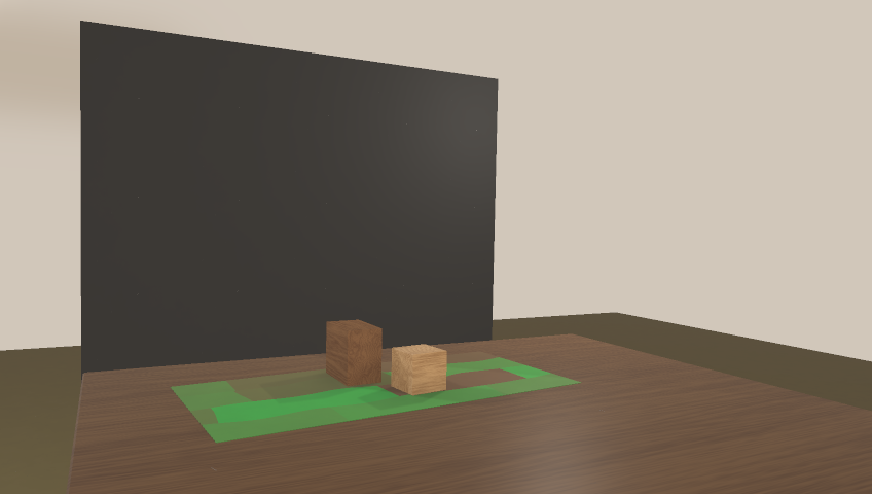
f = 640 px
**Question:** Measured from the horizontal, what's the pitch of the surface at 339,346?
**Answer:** 90°.

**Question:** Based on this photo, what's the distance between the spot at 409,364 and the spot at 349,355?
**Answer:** 7.8 cm.

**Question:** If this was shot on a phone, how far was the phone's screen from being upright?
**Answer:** 2°.

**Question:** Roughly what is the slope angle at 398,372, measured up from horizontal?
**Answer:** 90°.

